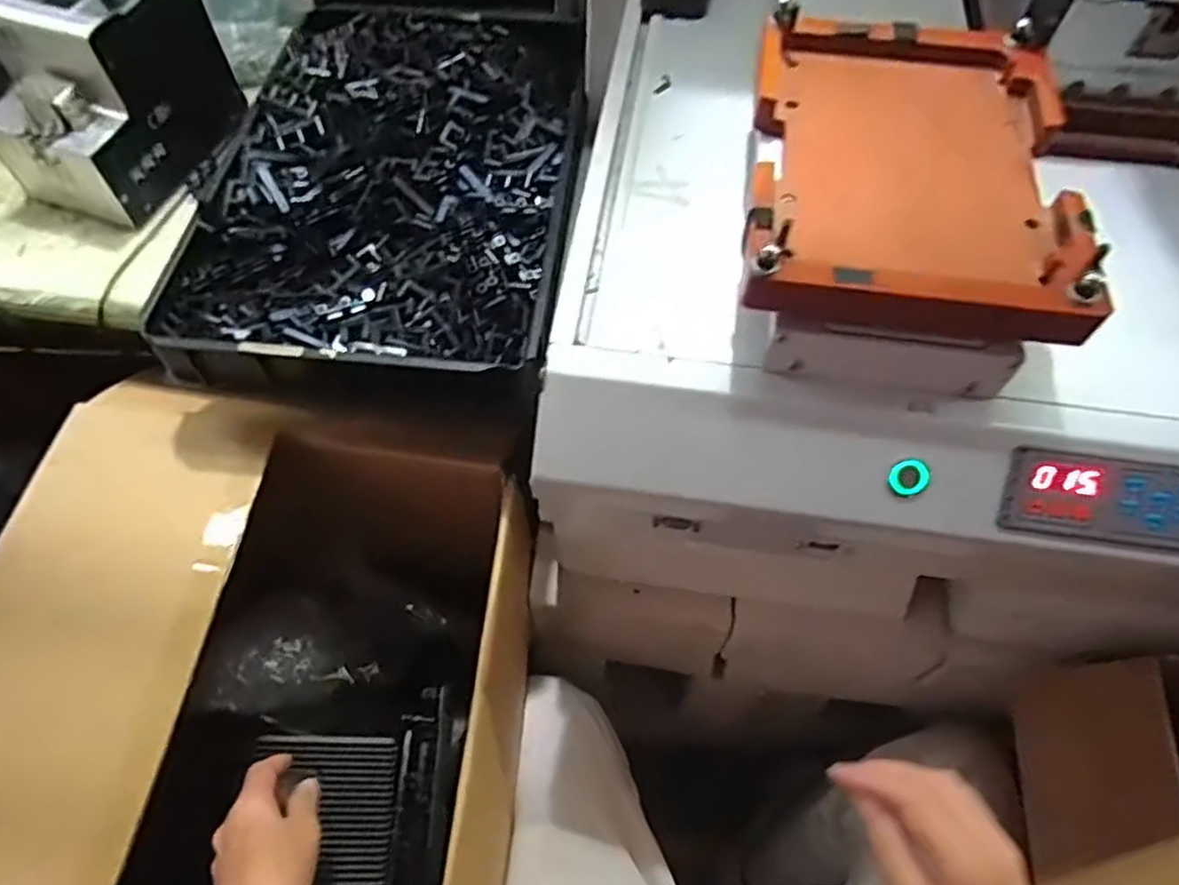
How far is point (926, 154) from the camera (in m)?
0.36
